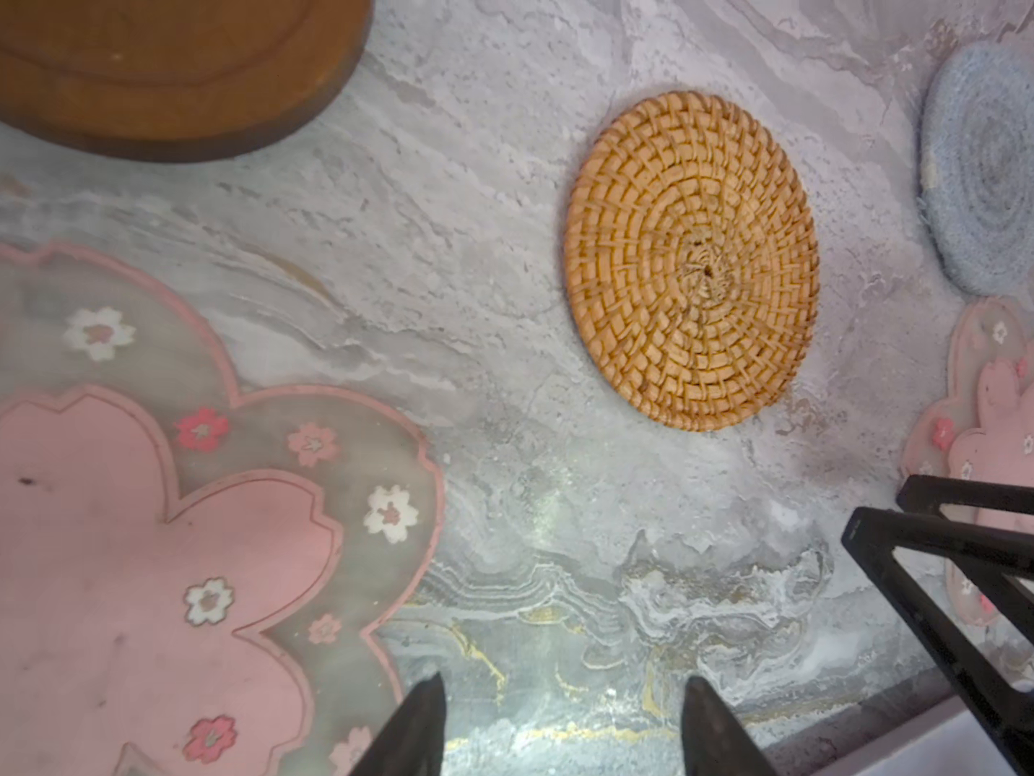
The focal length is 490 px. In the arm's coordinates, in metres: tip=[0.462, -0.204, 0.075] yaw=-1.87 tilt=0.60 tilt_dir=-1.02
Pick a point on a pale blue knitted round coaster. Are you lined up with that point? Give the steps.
Pale blue knitted round coaster: pixel (985, 164)
Going straight down, the gripper lands at: (485, 598)
Gap right in the image ≈ 0.243 m
Gap up in the image ≈ 0.163 m
Image right, in the arm's axes = (cos(yaw), sin(yaw)) = (cos(-1.87), sin(-1.87)) = (-0.295, -0.956)
Image up, in the arm's axes = (-sin(yaw), cos(yaw)) = (0.956, -0.295)
Move = gap right * image right + gap up * image up = 0.243 * (-0.295, -0.956) + 0.163 * (0.956, -0.295) = (0.084, -0.280) m
New position = tip + move = (0.462, -0.204) + (0.084, -0.280) = (0.546, -0.484) m
Distance to move = sqrt(0.084^2 + (-0.280)^2) = 0.292 m
Lined up (within 0.02 m)? 0.292 >= 0.02, so no
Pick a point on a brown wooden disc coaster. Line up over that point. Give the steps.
Brown wooden disc coaster: pixel (123, 67)
Going straight down, the gripper lands at: (485, 598)
Gap right in the image ≈ -0.081 m
Gap up in the image ≈ 0.123 m
Image right, in the arm's axes = (cos(yaw), sin(yaw)) = (cos(-1.87), sin(-1.87)) = (-0.295, -0.956)
Image up, in the arm's axes = (-sin(yaw), cos(yaw)) = (0.956, -0.295)
Move = gap right * image right + gap up * image up = -0.081 * (-0.295, -0.956) + 0.123 * (0.956, -0.295) = (0.141, 0.041) m
New position = tip + move = (0.462, -0.204) + (0.141, 0.041) = (0.603, -0.163) m
Distance to move = sqrt(0.141^2 + 0.041^2) = 0.147 m
Already lined up (within 0.02 m)? 0.147 >= 0.02, so no
